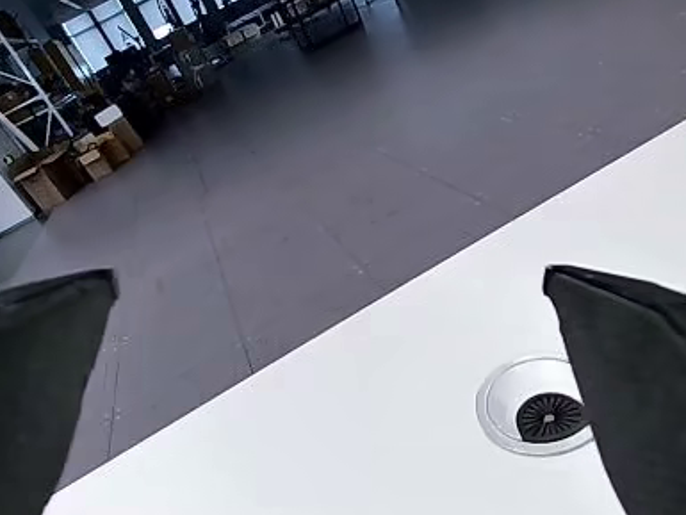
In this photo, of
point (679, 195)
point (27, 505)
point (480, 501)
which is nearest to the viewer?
point (27, 505)

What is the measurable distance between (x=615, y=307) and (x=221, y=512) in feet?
0.958

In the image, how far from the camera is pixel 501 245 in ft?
1.303

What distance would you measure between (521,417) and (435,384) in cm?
5.9

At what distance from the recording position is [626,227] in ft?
1.139

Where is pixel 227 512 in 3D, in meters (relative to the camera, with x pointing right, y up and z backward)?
(-0.065, -0.145, -0.306)

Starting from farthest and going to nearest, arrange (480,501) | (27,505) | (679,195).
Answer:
(679,195)
(480,501)
(27,505)

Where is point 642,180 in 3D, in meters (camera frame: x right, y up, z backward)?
(0.214, 0.055, -0.379)

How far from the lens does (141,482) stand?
35.9cm

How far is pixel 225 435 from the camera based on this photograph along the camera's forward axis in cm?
35.9

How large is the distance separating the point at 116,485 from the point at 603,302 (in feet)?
1.235

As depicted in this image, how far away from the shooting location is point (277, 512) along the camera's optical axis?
0.950 ft

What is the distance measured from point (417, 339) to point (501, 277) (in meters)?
0.073

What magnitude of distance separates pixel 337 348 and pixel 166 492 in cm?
14.1

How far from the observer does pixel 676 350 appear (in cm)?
6.1

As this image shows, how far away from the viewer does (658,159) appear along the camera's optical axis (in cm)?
39.3

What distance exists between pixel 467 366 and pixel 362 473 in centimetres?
8.5

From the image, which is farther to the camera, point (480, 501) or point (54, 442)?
point (480, 501)

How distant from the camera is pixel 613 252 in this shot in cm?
33.3

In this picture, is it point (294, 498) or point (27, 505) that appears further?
point (294, 498)

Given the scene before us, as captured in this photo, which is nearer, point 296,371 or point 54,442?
point 54,442

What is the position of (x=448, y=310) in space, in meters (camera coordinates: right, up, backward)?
(0.071, -0.036, -0.360)

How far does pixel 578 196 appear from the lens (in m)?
0.402
